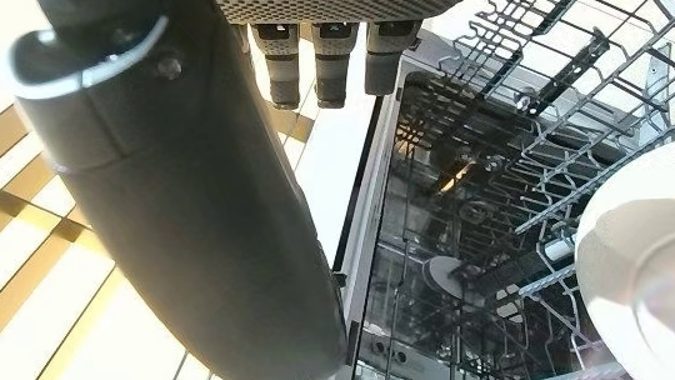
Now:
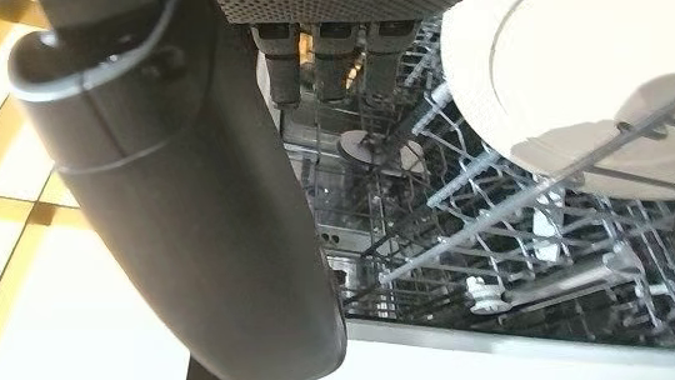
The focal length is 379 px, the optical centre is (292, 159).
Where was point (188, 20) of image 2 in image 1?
on the gripper
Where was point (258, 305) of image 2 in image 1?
on the gripper
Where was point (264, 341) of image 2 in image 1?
on the gripper
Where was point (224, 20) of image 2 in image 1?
on the gripper
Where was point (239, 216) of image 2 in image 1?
on the gripper
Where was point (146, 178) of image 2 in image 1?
on the gripper
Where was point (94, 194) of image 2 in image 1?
on the gripper
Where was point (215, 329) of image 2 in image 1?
on the gripper
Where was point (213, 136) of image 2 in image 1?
on the gripper
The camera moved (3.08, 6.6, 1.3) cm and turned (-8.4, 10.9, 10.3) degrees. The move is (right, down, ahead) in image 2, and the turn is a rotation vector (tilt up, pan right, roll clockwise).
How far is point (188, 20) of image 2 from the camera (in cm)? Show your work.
In image 1: it moves with the camera, so can't triangulate
Estimated depth ≈ 5.1 cm
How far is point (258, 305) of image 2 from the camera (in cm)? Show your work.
In image 1: it moves with the camera, so can't triangulate
Estimated depth ≈ 6.9 cm
